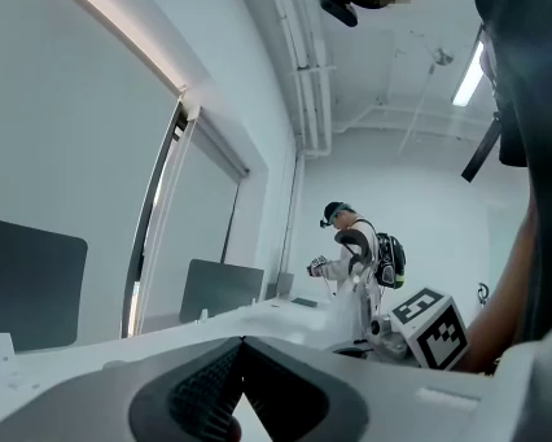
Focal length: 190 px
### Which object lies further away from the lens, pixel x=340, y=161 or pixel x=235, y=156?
Pixel x=340, y=161.

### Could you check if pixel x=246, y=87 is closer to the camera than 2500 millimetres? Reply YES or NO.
YES.

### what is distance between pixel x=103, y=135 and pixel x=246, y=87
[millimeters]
881 millimetres.

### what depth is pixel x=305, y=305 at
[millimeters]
1579 millimetres.

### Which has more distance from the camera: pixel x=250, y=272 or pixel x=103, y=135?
Pixel x=250, y=272.

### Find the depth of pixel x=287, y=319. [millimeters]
977 millimetres.

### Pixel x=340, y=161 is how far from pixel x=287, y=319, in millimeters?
2162 millimetres.

